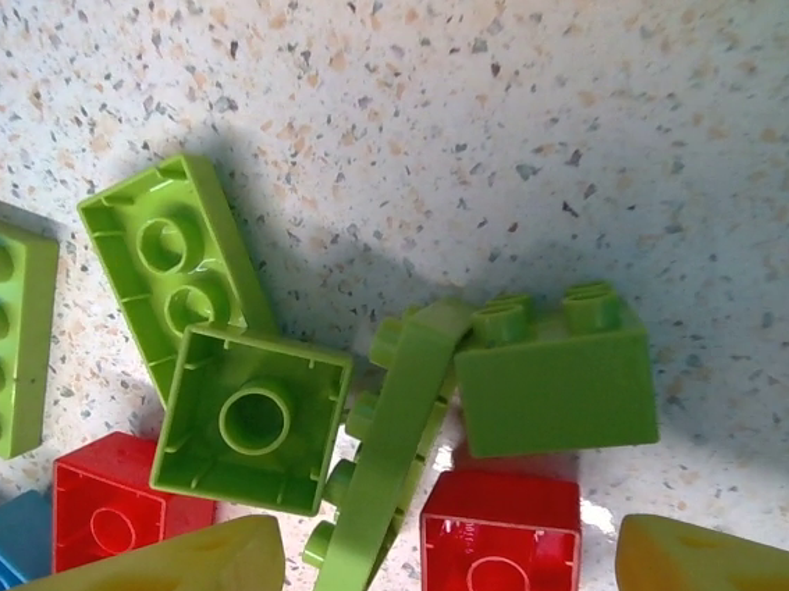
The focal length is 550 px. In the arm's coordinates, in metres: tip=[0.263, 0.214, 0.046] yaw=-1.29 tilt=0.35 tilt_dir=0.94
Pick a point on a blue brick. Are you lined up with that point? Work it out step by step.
Blue brick: pixel (22, 522)
Spot straight below the gripper: (477, 468)
Offset right in the image: about -0.127 m
Offset up in the image: about -0.025 m
Image right, in the arm's axes = (cos(yaw), sin(yaw)) = (cos(-1.29), sin(-1.29)) = (0.277, -0.961)
Image up, in the arm's axes = (-sin(yaw), cos(yaw)) = (0.961, 0.277)
Move = offset right * image right + offset up * image up = -0.127 * (0.277, -0.961) + (-0.025) * (0.961, 0.277) = (-0.059, 0.115) m
Target = tip + move = (0.263, 0.214) + (-0.059, 0.115) = (0.204, 0.329) m
Distance to move = sqrt((-0.059)^2 + 0.115^2) = 0.129 m
Lined up (within 0.02 m)? 0.129 >= 0.02, so no
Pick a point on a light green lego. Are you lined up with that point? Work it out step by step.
Light green lego: pixel (25, 256)
Spot straight below the gripper: (477, 468)
Offset right in the image: about -0.114 m
Offset up in the image: about 0.048 m
Image right, in the arm's axes = (cos(yaw), sin(yaw)) = (cos(-1.29), sin(-1.29)) = (0.277, -0.961)
Image up, in the arm's axes = (-sin(yaw), cos(yaw)) = (0.961, 0.277)
Move = offset right * image right + offset up * image up = -0.114 * (0.277, -0.961) + 0.048 * (0.961, 0.277) = (0.015, 0.123) m
Target = tip + move = (0.263, 0.214) + (0.015, 0.123) = (0.278, 0.337) m
Distance to move = sqrt(0.015^2 + 0.123^2) = 0.124 m
Lined up (within 0.02 m)? 0.124 >= 0.02, so no
